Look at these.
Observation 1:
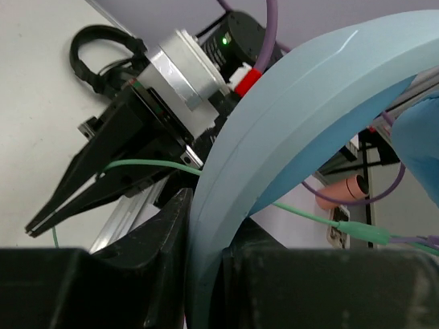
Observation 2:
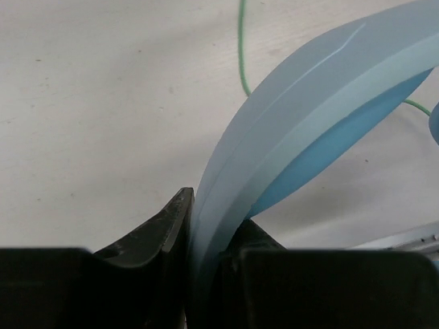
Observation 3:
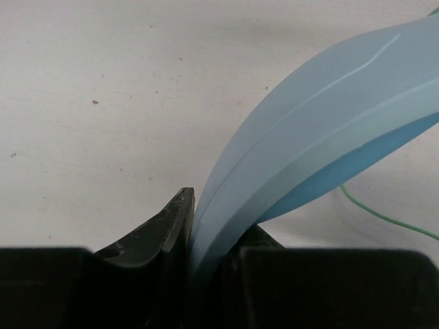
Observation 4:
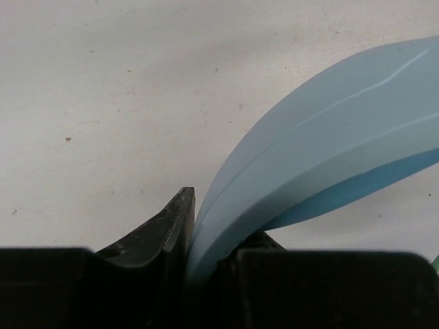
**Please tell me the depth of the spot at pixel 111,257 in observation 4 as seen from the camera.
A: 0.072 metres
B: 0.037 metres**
A

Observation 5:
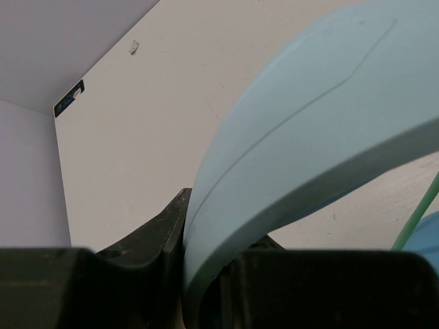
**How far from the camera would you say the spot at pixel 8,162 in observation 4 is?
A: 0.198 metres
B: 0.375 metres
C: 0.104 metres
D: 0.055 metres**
B

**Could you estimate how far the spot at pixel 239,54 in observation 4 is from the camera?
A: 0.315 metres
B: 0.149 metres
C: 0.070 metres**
A

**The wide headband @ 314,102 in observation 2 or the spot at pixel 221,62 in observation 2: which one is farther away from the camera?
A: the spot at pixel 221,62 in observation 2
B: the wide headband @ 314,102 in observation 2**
A

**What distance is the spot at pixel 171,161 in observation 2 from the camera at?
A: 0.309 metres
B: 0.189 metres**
A

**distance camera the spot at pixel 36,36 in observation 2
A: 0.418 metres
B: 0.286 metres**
B

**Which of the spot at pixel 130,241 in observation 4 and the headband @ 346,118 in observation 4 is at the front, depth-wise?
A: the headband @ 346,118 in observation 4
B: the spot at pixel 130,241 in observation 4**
A

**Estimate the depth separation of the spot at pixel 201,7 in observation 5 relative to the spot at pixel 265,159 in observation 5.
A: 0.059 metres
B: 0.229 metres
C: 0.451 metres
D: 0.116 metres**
C

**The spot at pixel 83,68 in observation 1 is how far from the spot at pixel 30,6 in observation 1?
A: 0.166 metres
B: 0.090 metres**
A

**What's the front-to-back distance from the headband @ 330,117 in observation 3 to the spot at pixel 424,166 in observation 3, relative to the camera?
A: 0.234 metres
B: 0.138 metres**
A

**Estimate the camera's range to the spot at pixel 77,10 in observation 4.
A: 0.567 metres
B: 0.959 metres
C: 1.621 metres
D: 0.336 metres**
D

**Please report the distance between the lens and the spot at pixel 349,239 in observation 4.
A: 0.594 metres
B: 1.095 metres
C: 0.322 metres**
C

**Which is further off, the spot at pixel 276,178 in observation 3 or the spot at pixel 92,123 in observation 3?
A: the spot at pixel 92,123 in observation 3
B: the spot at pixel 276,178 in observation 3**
A

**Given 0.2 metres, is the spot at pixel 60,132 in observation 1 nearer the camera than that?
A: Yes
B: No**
B

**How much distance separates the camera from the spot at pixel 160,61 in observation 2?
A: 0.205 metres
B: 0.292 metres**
B

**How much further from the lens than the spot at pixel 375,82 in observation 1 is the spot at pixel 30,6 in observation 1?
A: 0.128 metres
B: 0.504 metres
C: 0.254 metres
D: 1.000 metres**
B

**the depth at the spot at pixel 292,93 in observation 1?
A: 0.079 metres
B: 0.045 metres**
A

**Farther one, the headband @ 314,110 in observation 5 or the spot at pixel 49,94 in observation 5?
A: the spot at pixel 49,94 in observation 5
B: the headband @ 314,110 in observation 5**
A

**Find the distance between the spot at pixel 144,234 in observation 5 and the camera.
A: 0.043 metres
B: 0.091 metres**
B

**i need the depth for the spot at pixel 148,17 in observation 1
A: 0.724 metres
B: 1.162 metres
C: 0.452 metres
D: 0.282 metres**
A

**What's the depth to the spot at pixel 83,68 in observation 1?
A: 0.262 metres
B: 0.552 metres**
B

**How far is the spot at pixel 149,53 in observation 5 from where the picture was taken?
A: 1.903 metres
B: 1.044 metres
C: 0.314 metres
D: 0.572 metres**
D

